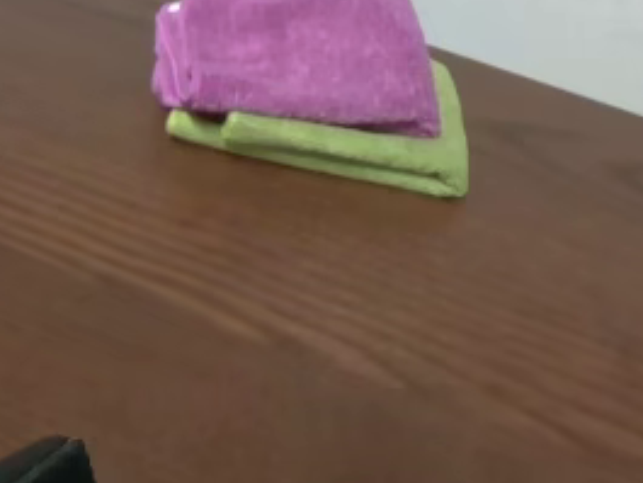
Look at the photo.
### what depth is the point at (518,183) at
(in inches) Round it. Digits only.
19

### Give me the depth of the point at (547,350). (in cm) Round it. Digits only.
36

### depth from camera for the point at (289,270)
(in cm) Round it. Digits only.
38

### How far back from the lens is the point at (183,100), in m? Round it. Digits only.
0.42

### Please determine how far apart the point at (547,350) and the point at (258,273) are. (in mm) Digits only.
139

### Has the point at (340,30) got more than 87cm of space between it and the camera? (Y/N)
N

